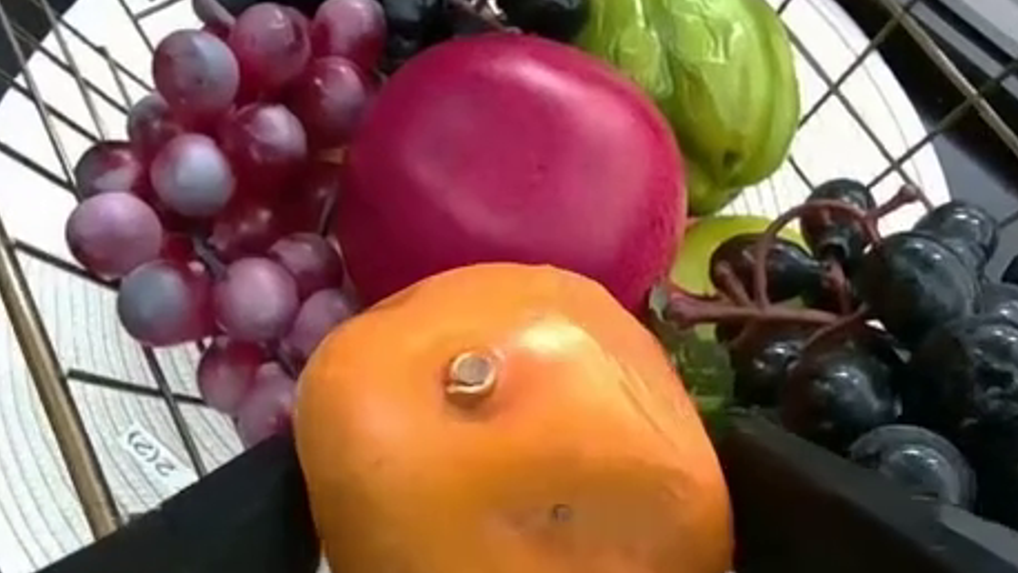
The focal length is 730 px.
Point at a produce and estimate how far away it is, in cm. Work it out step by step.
Location: (507, 458)
Edge pixels: (323, 542), (681, 389)
Size in the image = √((681 - 323)² + (542 - 389)²) = 389 px
Actual size ≈ 4.7 cm
Distance from the camera = focal length · actual size / size in the image = 730 · 4.7 / 389 = 8.8 cm
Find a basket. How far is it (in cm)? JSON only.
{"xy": [43, 345], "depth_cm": 13.4}
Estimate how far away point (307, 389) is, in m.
0.090
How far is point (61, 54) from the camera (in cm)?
29.0
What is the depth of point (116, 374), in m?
0.254
